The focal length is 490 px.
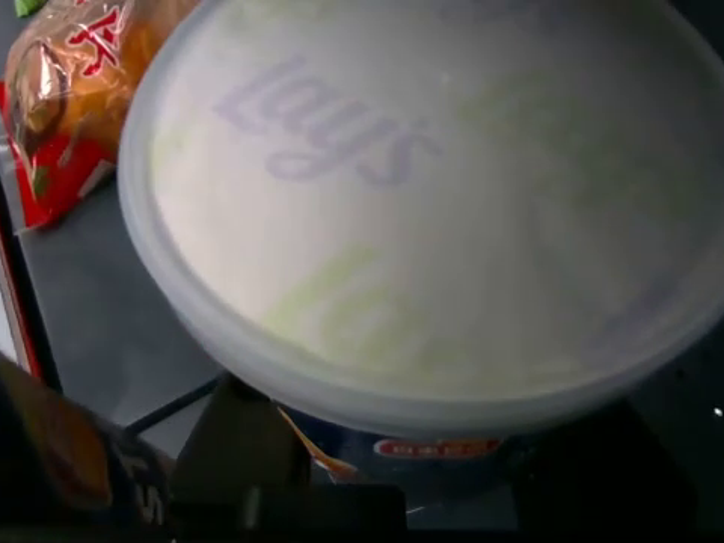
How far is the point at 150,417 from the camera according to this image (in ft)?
0.857

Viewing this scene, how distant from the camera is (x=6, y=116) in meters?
0.359

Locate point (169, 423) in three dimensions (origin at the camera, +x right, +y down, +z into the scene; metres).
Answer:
(-0.101, 0.080, 0.259)

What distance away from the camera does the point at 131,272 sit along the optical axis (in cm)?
31.2

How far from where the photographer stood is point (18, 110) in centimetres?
32.3

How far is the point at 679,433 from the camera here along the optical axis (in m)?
0.254

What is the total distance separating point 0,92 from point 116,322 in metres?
0.260

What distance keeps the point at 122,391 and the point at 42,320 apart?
0.242ft

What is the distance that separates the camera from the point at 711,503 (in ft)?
0.779

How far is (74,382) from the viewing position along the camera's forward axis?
27.0 centimetres

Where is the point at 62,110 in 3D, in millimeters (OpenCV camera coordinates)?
(-189, -101, 311)

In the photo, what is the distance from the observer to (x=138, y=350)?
0.282 metres

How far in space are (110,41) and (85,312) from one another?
0.163 meters

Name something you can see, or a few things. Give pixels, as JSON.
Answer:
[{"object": "lid", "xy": [444, 196]}]

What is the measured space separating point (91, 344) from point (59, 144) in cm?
13.6
